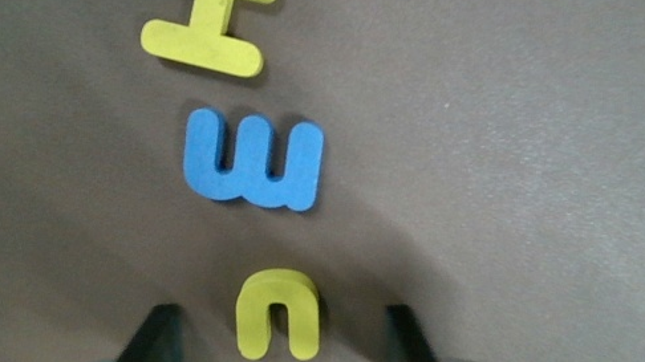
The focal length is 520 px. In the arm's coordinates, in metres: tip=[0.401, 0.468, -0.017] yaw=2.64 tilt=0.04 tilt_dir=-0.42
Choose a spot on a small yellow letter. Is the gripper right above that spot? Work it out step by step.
Small yellow letter: at (278, 287)
Spot straight below the gripper: (282, 322)
Error right in the image ≈ 0.001 m
Error up in the image ≈ 0.020 m
Image right, in the arm's axes = (cos(yaw), sin(yaw)) = (cos(2.64), sin(2.64)) = (-0.877, 0.481)
Image up, in the arm's axes = (-sin(yaw), cos(yaw)) = (-0.481, -0.877)
Move = error right * image right + error up * image up = 0.001 * (-0.877, 0.481) + 0.020 * (-0.481, -0.877) = (-0.010, -0.017) m
Goal = tip + move = (0.401, 0.468) + (-0.010, -0.017) = (0.391, 0.451) m
Distance to move = sqrt((-0.010)^2 + (-0.017)^2) = 0.01972 m
Lined up (within 0.02 m)? 0.01972 < 0.02, so yes
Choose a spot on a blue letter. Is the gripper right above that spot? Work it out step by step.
Blue letter: at (254, 161)
Spot straight below the gripper: (282, 322)
Error right in the image ≈ -0.004 m
Error up in the image ≈ 0.056 m
Image right, in the arm's axes = (cos(yaw), sin(yaw)) = (cos(2.64), sin(2.64)) = (-0.877, 0.481)
Image up, in the arm's axes = (-sin(yaw), cos(yaw)) = (-0.481, -0.877)
Move = error right * image right + error up * image up = -0.004 * (-0.877, 0.481) + 0.056 * (-0.481, -0.877) = (-0.023, -0.051) m
Goal = tip + move = (0.401, 0.468) + (-0.023, -0.051) = (0.378, 0.417) m
Distance to move = sqrt((-0.023)^2 + (-0.051)^2) = 0.056 m
Lined up (within 0.02 m)? 0.056 >= 0.02, so no
